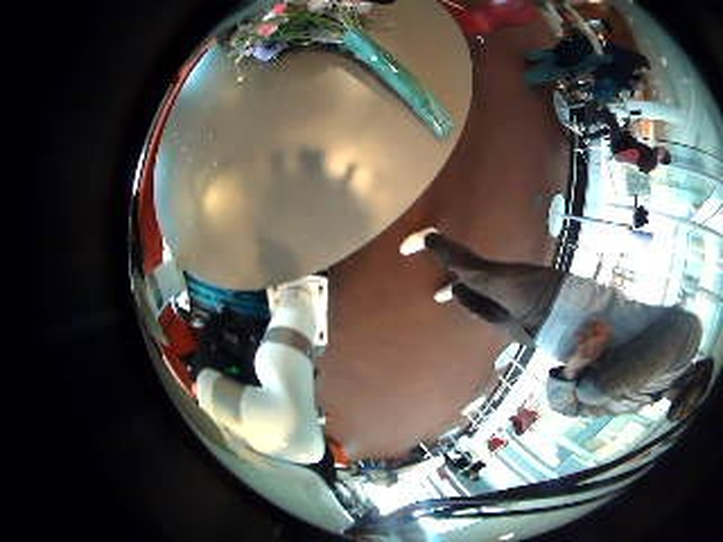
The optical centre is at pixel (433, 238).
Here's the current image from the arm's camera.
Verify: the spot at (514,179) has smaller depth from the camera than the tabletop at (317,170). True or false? False
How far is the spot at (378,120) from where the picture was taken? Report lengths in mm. Roughly 243 mm
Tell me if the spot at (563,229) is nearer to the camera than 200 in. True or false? True
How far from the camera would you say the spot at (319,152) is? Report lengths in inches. Roughly 8.5 in
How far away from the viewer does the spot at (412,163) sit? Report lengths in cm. Roughly 28.8 cm
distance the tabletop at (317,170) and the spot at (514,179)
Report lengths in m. Roughly 1.653 m
